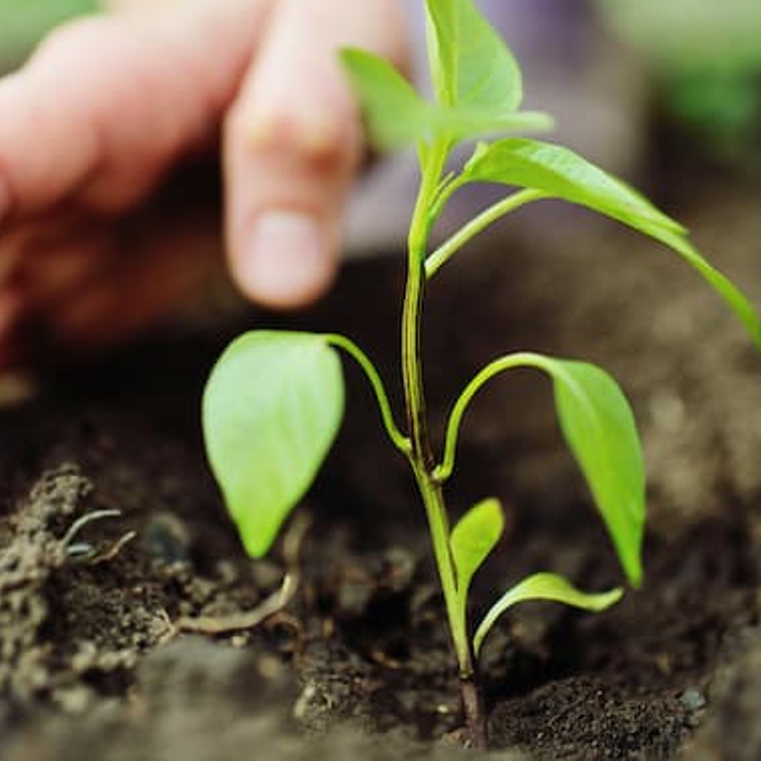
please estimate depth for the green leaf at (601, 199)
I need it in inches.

About 12.2 inches

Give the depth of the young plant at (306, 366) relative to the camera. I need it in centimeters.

About 30.8 centimeters

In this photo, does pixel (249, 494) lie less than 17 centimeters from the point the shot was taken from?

No

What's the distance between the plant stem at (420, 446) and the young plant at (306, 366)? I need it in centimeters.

About 4.5 centimeters

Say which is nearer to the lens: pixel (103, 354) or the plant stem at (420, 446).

The plant stem at (420, 446)

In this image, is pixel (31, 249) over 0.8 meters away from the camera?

No

